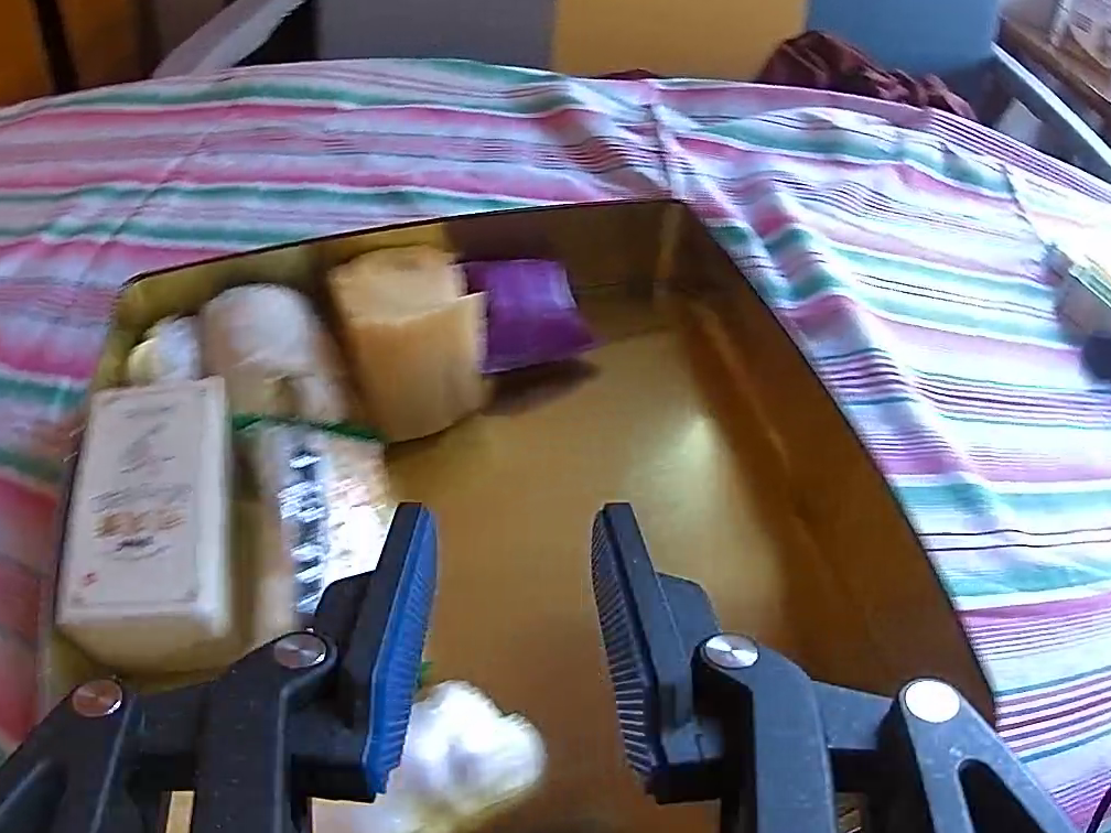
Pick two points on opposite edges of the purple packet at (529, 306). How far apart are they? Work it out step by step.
True size ≈ 4.8 cm
Endpoints: (520, 260), (540, 364)
Size in the image = √((540 − 520)² + (364 − 260)²) = 106 px
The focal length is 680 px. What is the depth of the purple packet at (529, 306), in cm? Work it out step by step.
Depth = focal length × true size ÷ size in the image = 680 × 4.8 ÷ 106 = 30.8 cm
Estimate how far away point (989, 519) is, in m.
0.244
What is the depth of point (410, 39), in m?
0.954
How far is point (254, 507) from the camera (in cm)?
21.5
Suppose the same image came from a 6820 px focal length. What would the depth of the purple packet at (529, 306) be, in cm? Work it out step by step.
Depth = focal length × true size ÷ size in the image = 6820 × 4.8 ÷ 106 = 308.8 cm
